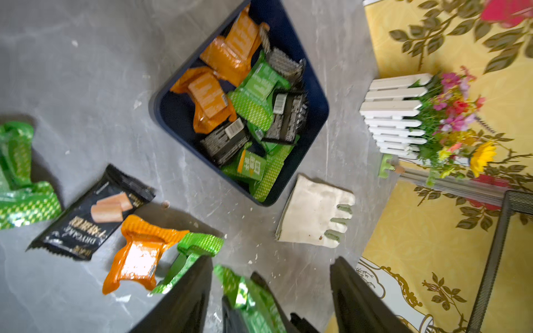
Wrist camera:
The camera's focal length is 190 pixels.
If the black cookie packet seen at (82, 228) is going to bump into the green packet seen at (197, 245) by moving sideways, it has to move which way in the picture, right or left?
=> Right
Suppose the green packet seen at (197, 245) got nudged directly toward the black cookie packet seen at (82, 228). Would it move to the left or right in the image?
=> Left
